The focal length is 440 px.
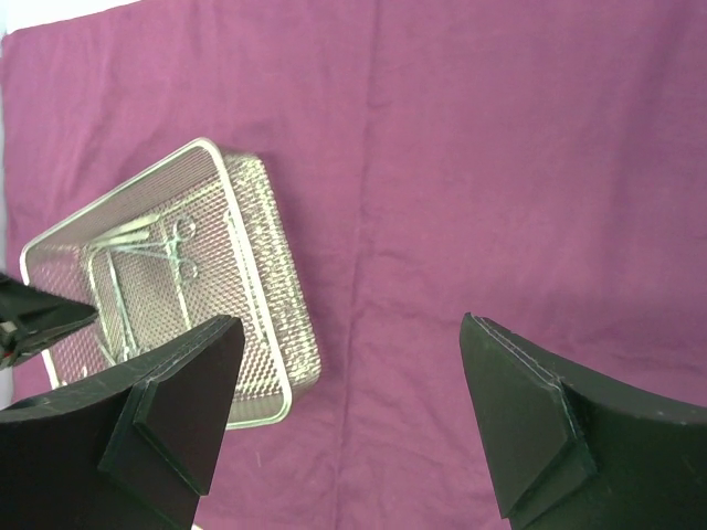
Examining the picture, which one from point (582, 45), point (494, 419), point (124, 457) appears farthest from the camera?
point (582, 45)

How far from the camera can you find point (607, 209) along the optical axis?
291mm

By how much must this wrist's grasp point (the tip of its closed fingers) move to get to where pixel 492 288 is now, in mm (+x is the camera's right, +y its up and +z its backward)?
(110, 0, -181)

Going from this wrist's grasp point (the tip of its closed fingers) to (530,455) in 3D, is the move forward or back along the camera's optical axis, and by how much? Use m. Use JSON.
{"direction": "back", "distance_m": 0.057}

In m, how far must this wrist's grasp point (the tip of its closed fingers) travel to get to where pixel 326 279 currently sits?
0.25

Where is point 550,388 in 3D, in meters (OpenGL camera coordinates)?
(0.038, -0.024, -0.083)

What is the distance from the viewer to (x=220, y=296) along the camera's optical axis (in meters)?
0.46

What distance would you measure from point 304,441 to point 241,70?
0.37 m

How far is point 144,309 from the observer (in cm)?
52.3

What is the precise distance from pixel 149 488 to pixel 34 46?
73.0 cm

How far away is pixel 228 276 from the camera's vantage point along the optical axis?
45.4 centimetres

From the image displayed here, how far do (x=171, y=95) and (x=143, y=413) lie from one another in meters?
0.47

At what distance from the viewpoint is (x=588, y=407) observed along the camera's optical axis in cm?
7.1

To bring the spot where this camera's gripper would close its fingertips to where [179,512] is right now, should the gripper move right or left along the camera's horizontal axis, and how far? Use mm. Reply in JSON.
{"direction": "left", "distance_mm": 36}

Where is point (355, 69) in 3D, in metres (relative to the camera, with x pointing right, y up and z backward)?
(0.003, 0.166, -0.369)

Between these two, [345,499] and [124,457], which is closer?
[124,457]

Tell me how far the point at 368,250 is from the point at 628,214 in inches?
7.60

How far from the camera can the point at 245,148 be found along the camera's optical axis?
0.43 metres

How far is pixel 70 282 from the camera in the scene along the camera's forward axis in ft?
1.86

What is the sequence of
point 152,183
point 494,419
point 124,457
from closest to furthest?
point 124,457, point 494,419, point 152,183

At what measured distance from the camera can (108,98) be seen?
20.62 inches

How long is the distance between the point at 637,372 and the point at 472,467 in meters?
0.14

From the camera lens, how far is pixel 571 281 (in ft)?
1.00

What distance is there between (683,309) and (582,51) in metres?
0.18

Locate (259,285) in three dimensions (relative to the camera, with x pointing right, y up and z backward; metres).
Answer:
(-0.076, -0.018, -0.358)

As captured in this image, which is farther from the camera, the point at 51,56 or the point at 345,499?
the point at 51,56
